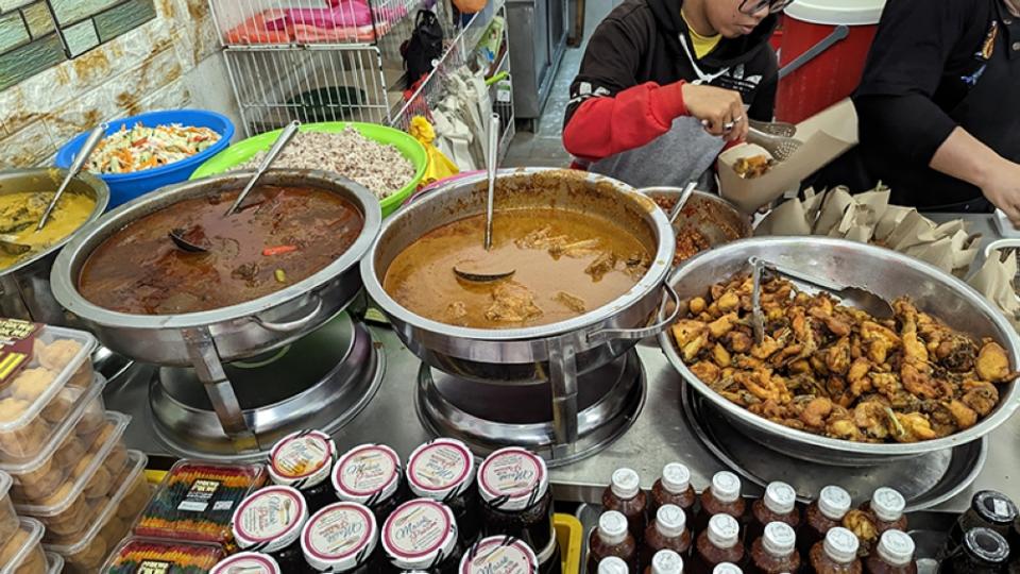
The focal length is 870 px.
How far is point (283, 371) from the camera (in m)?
1.359
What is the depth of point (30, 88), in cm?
173.2
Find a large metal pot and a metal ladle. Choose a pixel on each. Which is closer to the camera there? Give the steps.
Large metal pot: pixel (227, 320), depth: about 110.6 cm
Metal ladle: pixel (490, 201), depth: about 137.4 cm
Comparison: 110.6 < 137.4
Closer: large metal pot
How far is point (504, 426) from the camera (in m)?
1.244
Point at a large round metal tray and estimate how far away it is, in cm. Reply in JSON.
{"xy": [814, 476], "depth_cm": 117.3}
